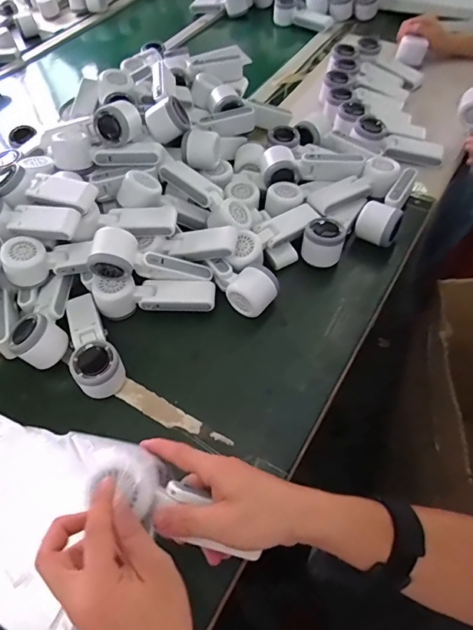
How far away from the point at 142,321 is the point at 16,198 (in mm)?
253

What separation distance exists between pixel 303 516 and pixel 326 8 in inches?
47.21

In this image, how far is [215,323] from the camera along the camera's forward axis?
0.600m

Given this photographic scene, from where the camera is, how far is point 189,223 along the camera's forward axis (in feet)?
2.182

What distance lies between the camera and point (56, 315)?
0.578 metres

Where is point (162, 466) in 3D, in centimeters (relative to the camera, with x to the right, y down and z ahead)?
(-6.7, 13.5, 39.1)

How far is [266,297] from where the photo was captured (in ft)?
1.912

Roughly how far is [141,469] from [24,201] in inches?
17.38

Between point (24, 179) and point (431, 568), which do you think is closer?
point (431, 568)

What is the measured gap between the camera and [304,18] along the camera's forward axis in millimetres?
1095

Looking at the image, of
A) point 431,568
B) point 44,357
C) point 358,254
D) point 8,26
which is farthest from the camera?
point 8,26

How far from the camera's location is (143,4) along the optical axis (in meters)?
1.426

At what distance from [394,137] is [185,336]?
535 millimetres

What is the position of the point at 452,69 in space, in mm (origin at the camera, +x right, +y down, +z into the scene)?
(451, -516, 928)

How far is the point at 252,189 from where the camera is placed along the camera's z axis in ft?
2.260

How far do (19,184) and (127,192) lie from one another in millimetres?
151

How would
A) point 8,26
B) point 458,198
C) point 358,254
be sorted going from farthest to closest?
point 8,26 > point 458,198 > point 358,254

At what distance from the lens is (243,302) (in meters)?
0.584

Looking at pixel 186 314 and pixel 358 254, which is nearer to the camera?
pixel 186 314

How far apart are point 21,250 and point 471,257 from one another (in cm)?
103.2

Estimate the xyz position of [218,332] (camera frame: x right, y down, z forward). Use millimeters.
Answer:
(-26, 24, 592)

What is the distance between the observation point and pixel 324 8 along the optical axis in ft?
3.590

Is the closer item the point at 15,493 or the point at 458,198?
the point at 15,493
